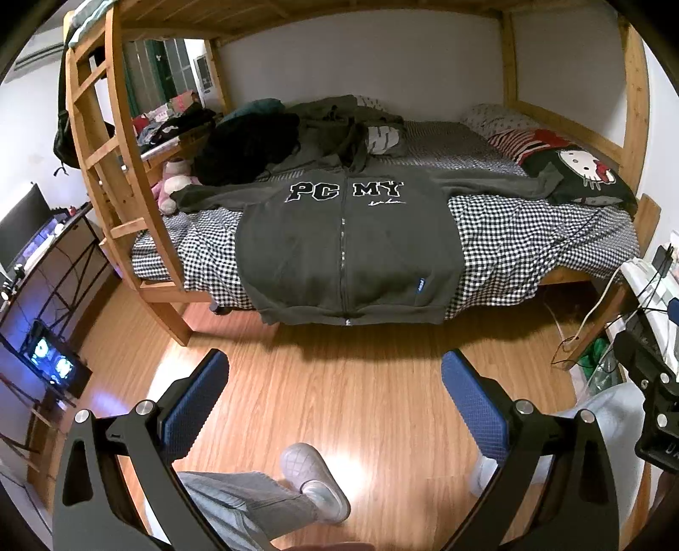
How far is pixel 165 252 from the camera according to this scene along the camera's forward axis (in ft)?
2.014

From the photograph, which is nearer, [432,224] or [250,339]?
[432,224]

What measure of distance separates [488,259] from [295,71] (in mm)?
1555

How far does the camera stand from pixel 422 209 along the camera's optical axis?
66.5 cm

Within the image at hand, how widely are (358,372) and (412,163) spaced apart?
31.56 inches

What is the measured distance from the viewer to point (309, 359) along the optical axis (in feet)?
3.074

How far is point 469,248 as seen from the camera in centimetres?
63.2

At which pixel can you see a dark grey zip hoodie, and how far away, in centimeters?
(348, 246), 62.7 centimeters

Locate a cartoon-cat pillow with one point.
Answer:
(586, 170)

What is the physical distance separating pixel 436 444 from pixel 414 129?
1.570 metres

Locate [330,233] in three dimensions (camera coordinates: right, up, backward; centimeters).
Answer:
(-1.3, 12.1, -63.7)

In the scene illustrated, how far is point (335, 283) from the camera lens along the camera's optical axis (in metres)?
0.628

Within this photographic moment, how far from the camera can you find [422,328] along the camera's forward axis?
3.190 feet

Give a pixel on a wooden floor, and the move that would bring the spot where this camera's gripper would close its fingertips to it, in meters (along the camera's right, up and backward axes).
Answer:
(361,382), offset (0.088, -0.308, -0.723)

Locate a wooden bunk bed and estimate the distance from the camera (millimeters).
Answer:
(127, 170), 484 millimeters

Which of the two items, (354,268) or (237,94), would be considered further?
(237,94)

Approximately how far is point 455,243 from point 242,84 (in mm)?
1652

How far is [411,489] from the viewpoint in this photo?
58.3 centimetres

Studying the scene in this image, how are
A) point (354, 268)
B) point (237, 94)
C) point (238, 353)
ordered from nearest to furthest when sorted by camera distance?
point (354, 268), point (238, 353), point (237, 94)

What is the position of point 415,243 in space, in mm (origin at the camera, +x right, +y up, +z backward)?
(199, 99, -632)

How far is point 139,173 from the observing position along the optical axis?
0.498 meters
